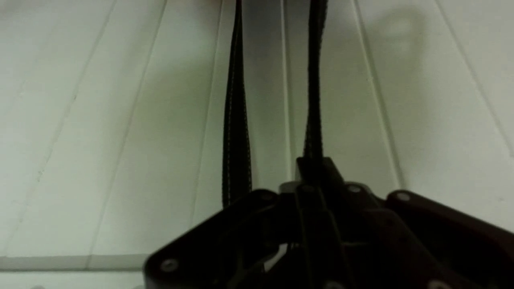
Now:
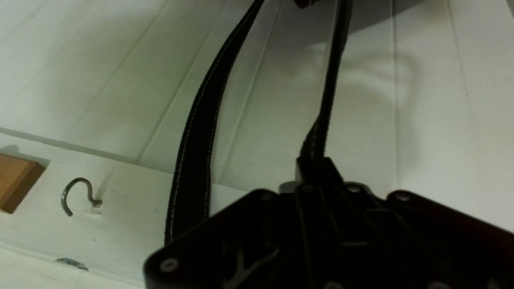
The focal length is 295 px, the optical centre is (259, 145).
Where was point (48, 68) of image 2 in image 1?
[123, 158]
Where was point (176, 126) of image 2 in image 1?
hidden
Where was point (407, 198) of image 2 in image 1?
on the gripper
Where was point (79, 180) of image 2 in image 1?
out of view
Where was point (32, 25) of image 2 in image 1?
[82, 110]
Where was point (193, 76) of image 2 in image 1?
[302, 118]
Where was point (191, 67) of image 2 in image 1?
[293, 106]
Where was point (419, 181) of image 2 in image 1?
out of view
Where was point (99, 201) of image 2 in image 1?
out of view
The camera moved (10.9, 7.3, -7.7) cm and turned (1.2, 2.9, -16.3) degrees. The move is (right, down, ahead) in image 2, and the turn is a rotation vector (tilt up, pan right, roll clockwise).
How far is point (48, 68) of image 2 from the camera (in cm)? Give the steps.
Match in image 1: (123, 158)
Lens distortion: small
With the camera's turn undone = (123, 158) rotated by (-1.2, -2.9, 16.3) degrees = (106, 123)
Disparity in x = 106 - 48 = 58 px
Pixels from centre = 106 - 259 = -153 px
Depth = (focal length · move right - pixels from centre · move ahead) / disparity = (295 · 10.9 - (-153) · (-7.7)) / 58 = (3215.5 - 1178.1) / 58 = 2037.4 / 58 = 35.1 cm
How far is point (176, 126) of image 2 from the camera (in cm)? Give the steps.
Match in image 1: hidden, so can't triangulate
Depth ≈ 31.1 cm
